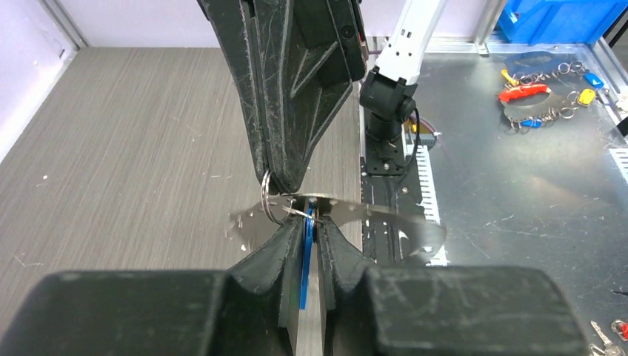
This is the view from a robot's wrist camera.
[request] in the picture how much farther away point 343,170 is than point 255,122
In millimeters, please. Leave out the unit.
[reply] 469
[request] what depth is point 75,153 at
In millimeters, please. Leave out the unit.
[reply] 631
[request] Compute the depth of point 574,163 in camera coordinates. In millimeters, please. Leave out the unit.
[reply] 579
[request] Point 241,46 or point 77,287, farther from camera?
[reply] point 241,46
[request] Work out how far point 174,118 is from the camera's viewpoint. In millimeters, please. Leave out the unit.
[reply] 674
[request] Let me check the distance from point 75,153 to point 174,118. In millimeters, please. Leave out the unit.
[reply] 202
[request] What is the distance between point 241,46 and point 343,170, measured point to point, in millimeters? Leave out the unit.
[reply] 474
